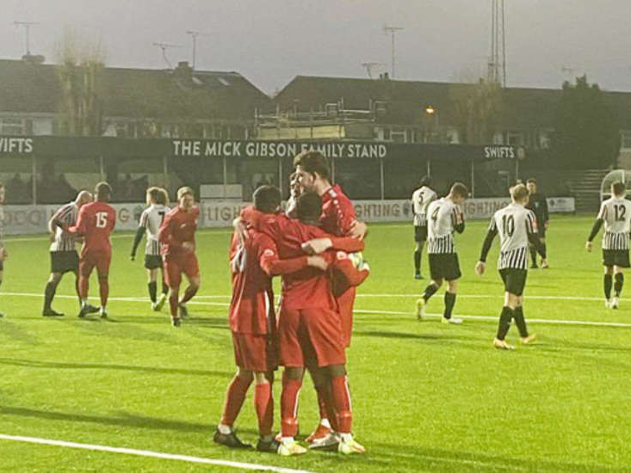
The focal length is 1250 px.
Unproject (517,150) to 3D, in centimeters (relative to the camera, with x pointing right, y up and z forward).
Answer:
(1200, 513, 7413)

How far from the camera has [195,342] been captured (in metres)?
17.1

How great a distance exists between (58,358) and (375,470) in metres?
7.39

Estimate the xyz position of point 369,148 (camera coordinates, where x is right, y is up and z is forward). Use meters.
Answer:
(2.90, 4.72, 66.81)

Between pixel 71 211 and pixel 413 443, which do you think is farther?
pixel 71 211

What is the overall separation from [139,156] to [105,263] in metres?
41.0

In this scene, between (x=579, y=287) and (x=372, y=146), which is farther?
(x=372, y=146)

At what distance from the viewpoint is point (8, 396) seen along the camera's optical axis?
12.8 metres

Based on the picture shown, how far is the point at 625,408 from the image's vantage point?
1168cm

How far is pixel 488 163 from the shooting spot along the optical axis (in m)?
74.3

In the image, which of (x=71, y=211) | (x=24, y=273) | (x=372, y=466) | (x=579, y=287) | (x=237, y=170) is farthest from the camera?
(x=237, y=170)

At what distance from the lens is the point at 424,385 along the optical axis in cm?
1314

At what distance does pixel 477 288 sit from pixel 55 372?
12.8m

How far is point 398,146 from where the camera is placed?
6813 cm

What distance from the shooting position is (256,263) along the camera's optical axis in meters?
9.54

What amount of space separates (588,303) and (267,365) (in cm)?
1347

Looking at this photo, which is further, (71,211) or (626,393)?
(71,211)

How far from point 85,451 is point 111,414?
1635mm

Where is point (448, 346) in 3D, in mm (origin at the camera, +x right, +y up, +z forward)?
(1751, -1440, 16391)

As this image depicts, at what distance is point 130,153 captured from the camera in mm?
60122

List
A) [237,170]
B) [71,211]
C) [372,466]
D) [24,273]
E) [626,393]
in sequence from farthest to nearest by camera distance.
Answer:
[237,170] → [24,273] → [71,211] → [626,393] → [372,466]

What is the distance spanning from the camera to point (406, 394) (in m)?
12.6

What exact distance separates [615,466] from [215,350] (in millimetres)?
7852
